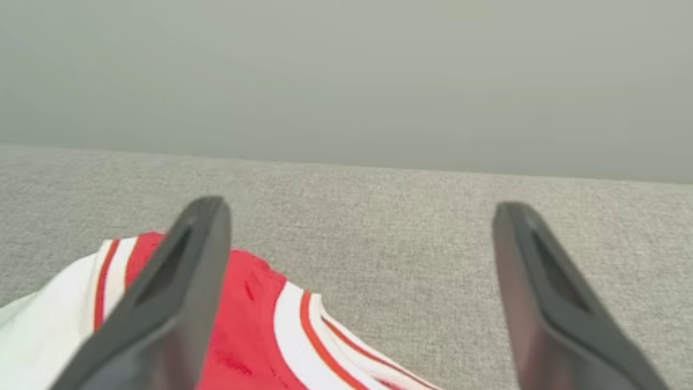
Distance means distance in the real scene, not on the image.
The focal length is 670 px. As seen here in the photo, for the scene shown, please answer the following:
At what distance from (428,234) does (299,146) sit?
12.17 inches

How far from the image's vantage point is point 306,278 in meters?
0.305

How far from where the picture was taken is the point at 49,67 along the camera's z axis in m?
0.626

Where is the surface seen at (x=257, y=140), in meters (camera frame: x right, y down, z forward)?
(-0.086, -0.053, 0.633)

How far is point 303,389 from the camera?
20.9cm

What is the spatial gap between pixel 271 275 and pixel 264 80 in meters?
0.353

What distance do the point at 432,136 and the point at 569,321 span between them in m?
0.530

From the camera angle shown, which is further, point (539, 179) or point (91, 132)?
point (91, 132)

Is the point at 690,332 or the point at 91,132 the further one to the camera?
the point at 91,132

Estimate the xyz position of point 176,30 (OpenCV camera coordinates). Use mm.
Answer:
(-153, -148, 584)

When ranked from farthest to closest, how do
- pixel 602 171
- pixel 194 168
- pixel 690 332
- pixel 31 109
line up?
pixel 31 109 → pixel 602 171 → pixel 194 168 → pixel 690 332

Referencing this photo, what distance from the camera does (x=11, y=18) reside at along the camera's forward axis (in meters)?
0.604

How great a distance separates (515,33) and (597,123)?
0.111 m

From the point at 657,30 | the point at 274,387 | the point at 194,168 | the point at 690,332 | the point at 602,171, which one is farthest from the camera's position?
the point at 602,171

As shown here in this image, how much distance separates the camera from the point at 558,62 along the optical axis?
0.551 metres

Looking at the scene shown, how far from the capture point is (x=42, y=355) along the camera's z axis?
24.3 cm

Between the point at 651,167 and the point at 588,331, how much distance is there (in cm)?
56.5

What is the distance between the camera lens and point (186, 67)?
603mm

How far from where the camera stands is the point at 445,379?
256 mm

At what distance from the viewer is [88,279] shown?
26.9 centimetres

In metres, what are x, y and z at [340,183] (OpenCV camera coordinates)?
(-0.004, -0.007, 0.397)

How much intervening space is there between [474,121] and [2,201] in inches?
15.24

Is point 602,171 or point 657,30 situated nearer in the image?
point 657,30
